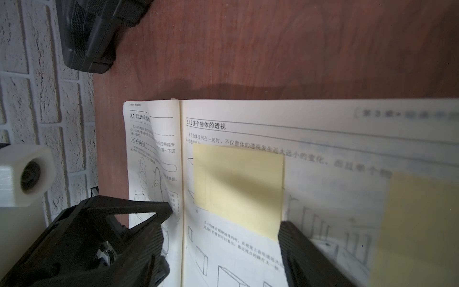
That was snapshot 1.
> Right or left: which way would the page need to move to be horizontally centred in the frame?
left
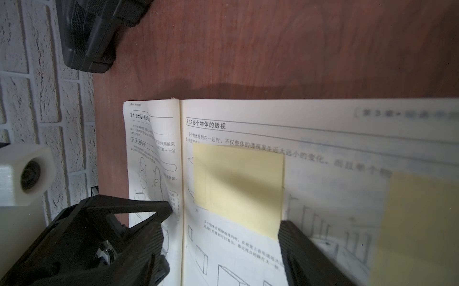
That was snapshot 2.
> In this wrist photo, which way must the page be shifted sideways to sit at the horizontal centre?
left
